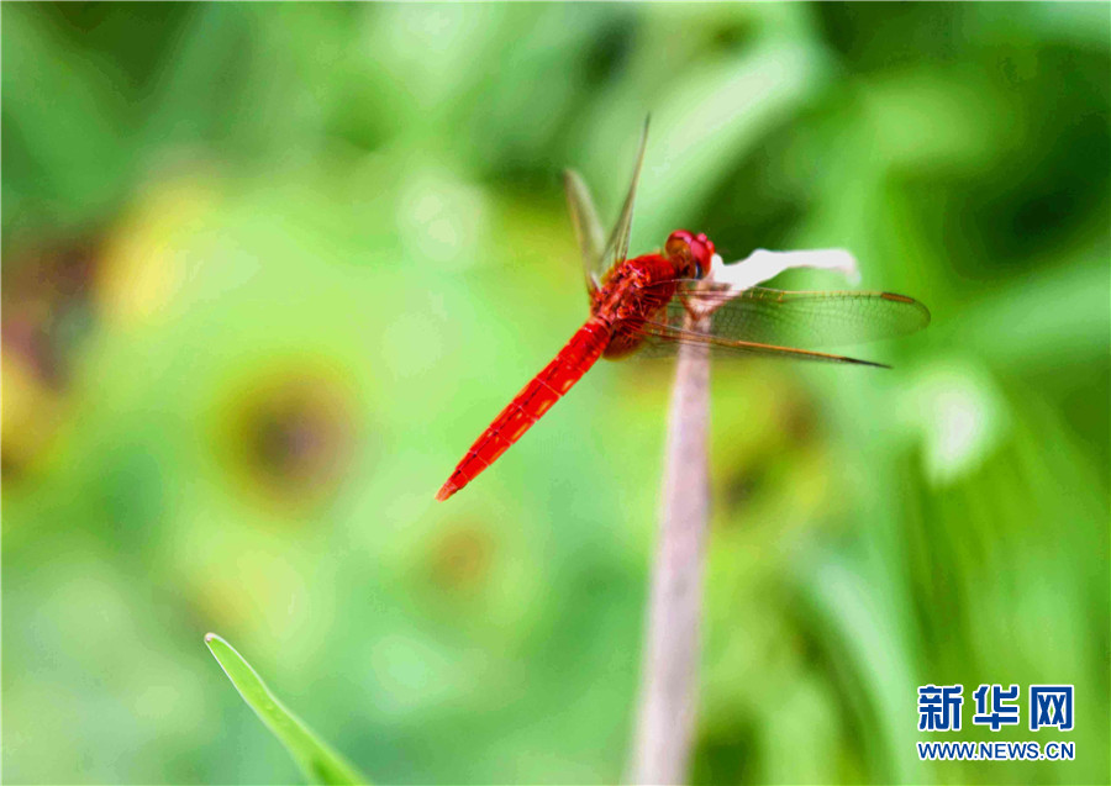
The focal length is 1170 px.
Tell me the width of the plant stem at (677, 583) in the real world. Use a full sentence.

The true width of the plant stem at (677, 583) is 0.4 cm.

